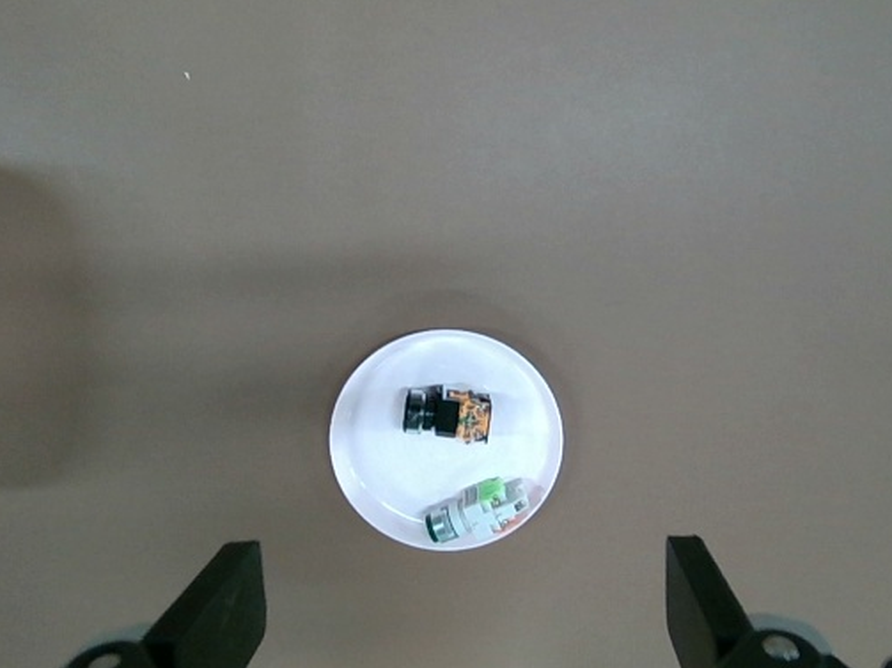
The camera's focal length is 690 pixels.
right of the claw: the plate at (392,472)? Write 1 for yes and 0 for no.
0
I need the approach-axis distance from the fingertips to the plate.
38.5 cm
